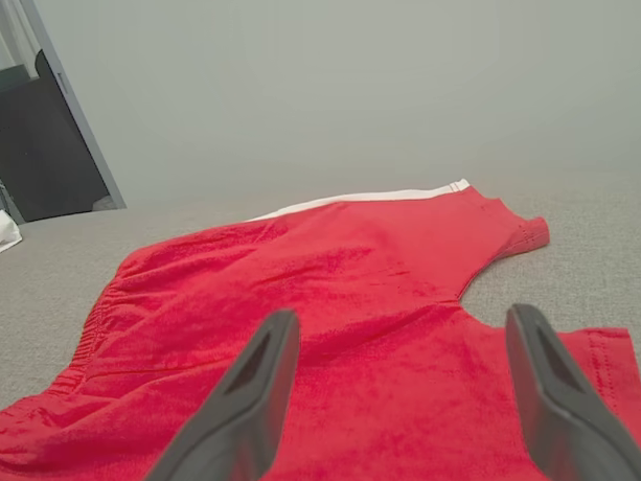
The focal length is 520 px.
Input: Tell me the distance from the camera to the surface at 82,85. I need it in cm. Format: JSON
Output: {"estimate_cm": 92.9}
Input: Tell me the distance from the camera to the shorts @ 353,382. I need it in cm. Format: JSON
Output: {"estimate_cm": 24.8}
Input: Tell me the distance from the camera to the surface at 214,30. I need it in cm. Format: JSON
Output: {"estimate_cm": 79.8}
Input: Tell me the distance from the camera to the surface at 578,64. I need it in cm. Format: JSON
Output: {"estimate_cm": 63.9}
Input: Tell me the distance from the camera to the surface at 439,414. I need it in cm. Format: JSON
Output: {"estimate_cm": 21.7}
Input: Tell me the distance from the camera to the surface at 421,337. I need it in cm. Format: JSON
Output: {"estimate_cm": 26.4}
